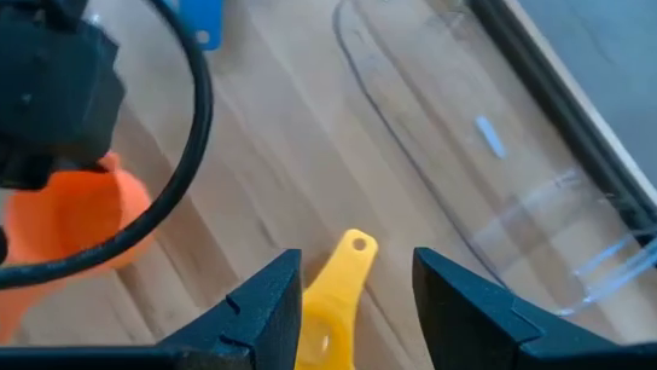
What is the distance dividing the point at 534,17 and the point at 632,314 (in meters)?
0.285

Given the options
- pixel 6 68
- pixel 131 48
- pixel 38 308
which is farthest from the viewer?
pixel 131 48

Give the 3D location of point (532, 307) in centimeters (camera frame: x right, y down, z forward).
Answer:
(3.7, 2.2, 7.0)

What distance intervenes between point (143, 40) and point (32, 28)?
22.6cm

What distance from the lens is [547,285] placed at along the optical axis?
1.134 ft

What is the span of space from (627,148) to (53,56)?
1.440 feet

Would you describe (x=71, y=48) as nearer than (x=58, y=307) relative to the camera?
Yes

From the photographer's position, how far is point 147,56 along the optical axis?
0.365m

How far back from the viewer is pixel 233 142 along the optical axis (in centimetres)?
35.6

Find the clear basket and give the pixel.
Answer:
[476, 160]

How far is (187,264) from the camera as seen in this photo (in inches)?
13.34

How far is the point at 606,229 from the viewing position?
0.354 metres

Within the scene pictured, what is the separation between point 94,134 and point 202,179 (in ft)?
0.598

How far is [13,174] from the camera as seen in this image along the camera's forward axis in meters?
0.191

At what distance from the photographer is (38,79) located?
158 mm

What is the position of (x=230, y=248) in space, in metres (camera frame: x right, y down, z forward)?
(-0.087, 0.056, 0.342)

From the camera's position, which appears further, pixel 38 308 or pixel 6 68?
pixel 38 308

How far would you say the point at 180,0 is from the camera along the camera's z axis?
0.327 meters
